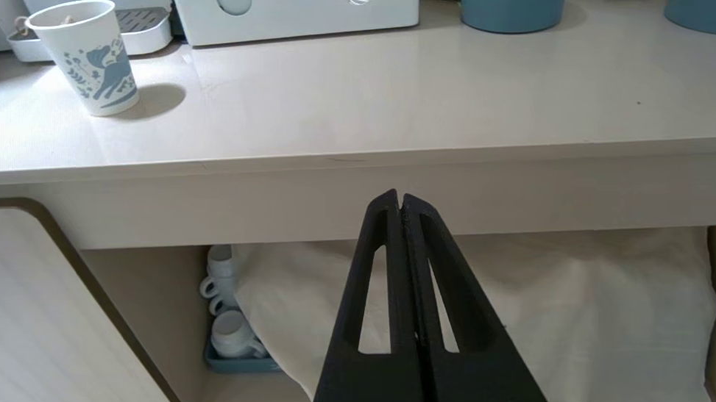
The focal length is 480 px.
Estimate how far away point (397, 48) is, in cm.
53.5
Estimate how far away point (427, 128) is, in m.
0.411
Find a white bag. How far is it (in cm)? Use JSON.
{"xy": [602, 294], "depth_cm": 65.2}
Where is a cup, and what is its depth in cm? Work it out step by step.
Position in the image: (75, 26)
Edge pixels: (67, 3), (97, 115)
Apparent size = √((97 - 67)² + (115 - 3)²) = 116 px
Actual size ≈ 10.6 cm
Depth = focal length × actual size / apparent size = 480 × 10.6 / 116 = 43.9 cm
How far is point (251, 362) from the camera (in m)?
0.786
